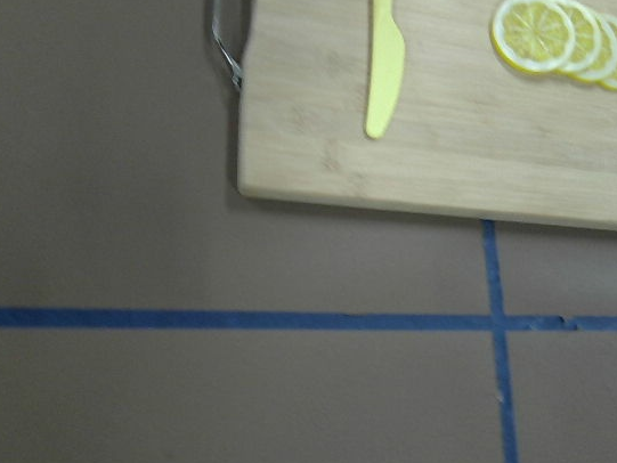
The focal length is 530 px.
From where the picture was taken, the surface at (607, 305) is about 36 centimetres away.
The surface at (360, 343) is at a depth of 31 centimetres.
In this photo, of the surface at (286, 389) and the surface at (567, 39), the more distant one is the surface at (567, 39).
